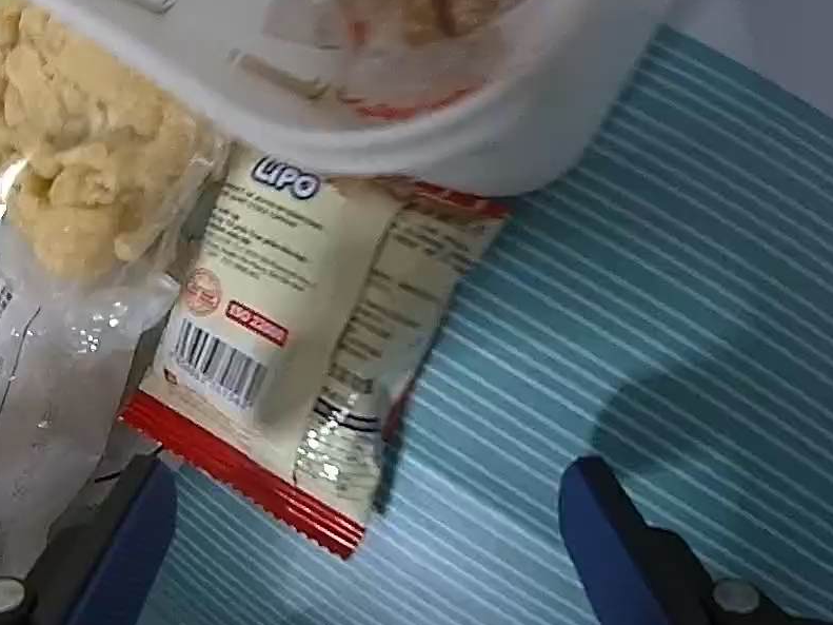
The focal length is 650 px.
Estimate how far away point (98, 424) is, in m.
0.16
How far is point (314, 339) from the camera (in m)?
0.14
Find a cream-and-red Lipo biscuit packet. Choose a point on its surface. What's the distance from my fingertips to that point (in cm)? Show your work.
Where the fingertips would meet: at (374, 472), depth ~ 12.9 cm
Cream-and-red Lipo biscuit packet: at (314, 297), depth ~ 13.6 cm
Ahead = object depth - fingertip depth = 13.6 - 12.9 = 0.7 cm
Right of the fingertips ~ -1.3 cm
Down from the fingertips ~ -3.6 cm
Distance = sqrt(ahead**2 + right**2 + down**2) = sqrt(0.7**2 + (-1.3)**2 + (-3.6)**2) = 3.9 cm
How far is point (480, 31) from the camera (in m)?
0.10
